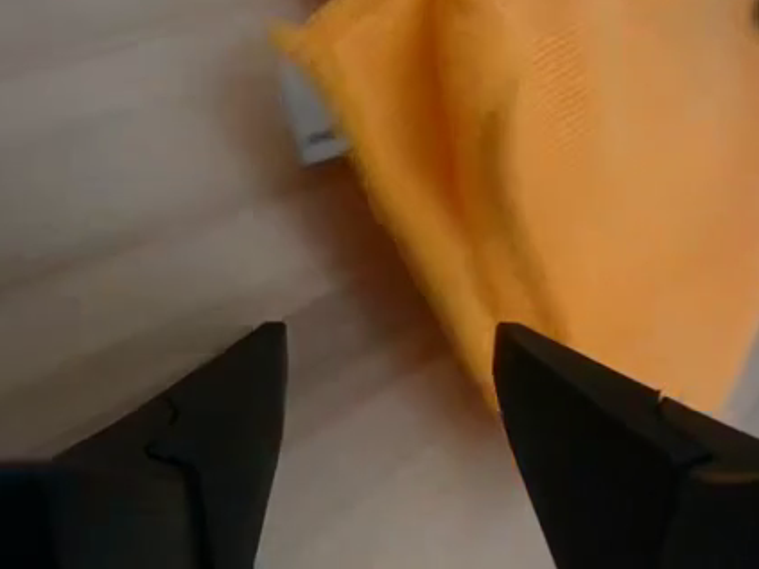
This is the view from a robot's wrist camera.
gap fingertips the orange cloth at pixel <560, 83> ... 0.074 meters
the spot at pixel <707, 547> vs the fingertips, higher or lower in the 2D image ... lower
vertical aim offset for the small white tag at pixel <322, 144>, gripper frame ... up: 0.036 meters
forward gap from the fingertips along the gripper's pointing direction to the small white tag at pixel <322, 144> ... 0.020 meters
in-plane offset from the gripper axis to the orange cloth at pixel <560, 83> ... right: 0.040 meters, up: 0.046 meters
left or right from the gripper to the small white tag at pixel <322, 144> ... left
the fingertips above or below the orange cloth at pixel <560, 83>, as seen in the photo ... below
